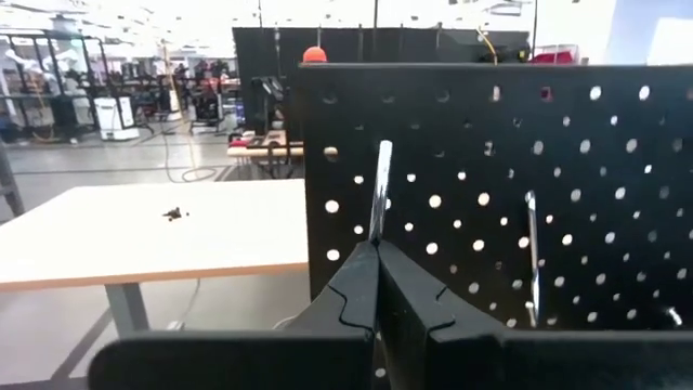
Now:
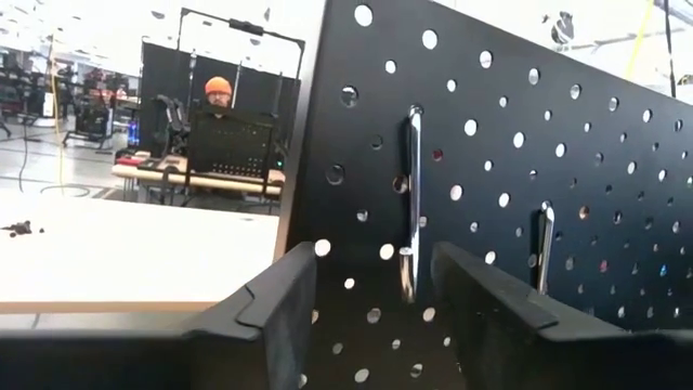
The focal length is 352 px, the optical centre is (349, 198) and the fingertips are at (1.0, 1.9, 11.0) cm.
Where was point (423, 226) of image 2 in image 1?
[410, 230]
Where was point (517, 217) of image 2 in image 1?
[500, 208]
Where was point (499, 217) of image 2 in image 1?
[481, 212]
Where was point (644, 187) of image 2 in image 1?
[652, 161]
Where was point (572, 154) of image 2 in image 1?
[552, 148]
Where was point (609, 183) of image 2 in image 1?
[603, 165]
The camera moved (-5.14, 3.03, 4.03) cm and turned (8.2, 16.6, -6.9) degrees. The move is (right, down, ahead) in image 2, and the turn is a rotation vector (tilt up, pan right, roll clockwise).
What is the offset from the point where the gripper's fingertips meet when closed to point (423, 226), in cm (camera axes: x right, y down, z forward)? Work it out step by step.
In image 1: (410, 230)
Lens distortion: small
Corrected for the turn = (410, 230) rotated by (-8.2, -16.6, 6.9) degrees = (300, 283)
Disparity in x = 300 - 423 = -123 px
Pixels from centre = 300 - 349 = -49 px
Depth = (focal length · move right - pixels from centre · move ahead) / disparity = (352 · (-5.14) - (-49) · 4.03) / (-123) = (-1809.28 - (-197.47)) / (-123) = -1611.81 / (-123) = 13.1 cm
Right of the camera = (x - centre x) · depth / focal length = (423 - 349) · 13.1 / 352 = 2.8 cm
Down from the camera = (y - centre y) · depth / focal length = (226 - 198) · 13.1 / 352 = 1.0 cm
From the fingertips = (right, down, depth) - fingertips = (2.8, 1.0, 13.1) - (1.0, 1.9, 11.0) = (1.8, -0.9, 2.1) cm
Between the fingers? no
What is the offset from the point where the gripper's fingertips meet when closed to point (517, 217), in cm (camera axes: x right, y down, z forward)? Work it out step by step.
In image 1: (500, 208)
Lens distortion: small
Corrected for the turn = (500, 208) rotated by (-8.2, -16.6, 6.9) degrees = (386, 268)
Disparity in x = 386 - 517 = -131 px
Pixels from centre = 386 - 349 = 37 px
Depth = (focal length · move right - pixels from centre · move ahead) / disparity = (352 · (-5.14) - 37 · 4.03) / (-131) = (-1809.28 - 149.11) / (-131) = -1958.39 / (-131) = 14.9 cm
Right of the camera = (x - centre x) · depth / focal length = (517 - 349) · 14.9 / 352 = 7.1 cm
Down from the camera = (y - centre y) · depth / focal length = (217 - 198) · 14.9 / 352 = 0.8 cm
From the fingertips = (right, down, depth) - fingertips = (7.1, 0.8, 14.9) - (1.0, 1.9, 11.0) = (6.1, -1.1, 3.9) cm
Between the fingers? no
